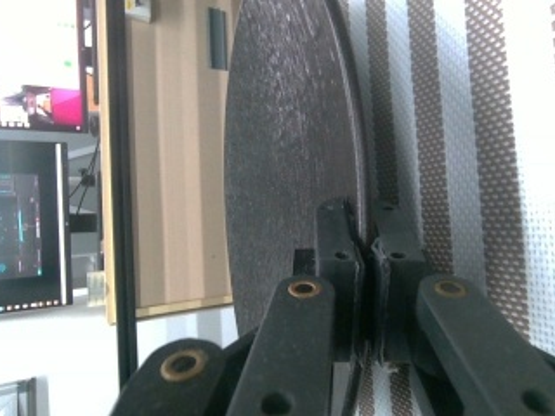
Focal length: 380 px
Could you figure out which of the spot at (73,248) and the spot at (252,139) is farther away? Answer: The spot at (73,248), by depth.
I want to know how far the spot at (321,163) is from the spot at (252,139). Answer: Around 9.4cm.
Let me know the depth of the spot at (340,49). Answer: 9.1cm, roughly.
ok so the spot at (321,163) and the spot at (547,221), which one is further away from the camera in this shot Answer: Farther: the spot at (321,163)
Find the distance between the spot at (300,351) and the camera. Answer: It's roughly 5.7cm from the lens.
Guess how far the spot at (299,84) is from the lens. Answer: I'd estimate 16.3cm.
